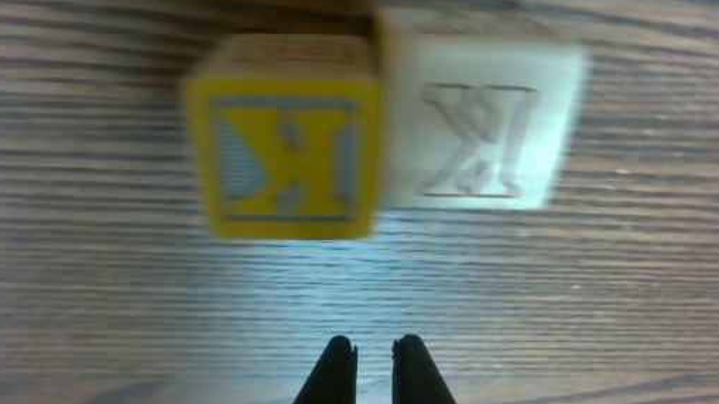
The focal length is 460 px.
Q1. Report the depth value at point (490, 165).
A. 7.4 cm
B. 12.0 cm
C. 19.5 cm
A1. A

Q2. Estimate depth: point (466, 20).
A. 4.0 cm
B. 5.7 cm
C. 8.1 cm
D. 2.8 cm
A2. C

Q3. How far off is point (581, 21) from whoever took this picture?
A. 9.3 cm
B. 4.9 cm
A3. A

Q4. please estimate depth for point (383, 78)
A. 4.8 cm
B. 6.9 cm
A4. B

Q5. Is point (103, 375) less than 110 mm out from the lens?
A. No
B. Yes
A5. A

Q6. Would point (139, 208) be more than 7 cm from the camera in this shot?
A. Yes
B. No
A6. A

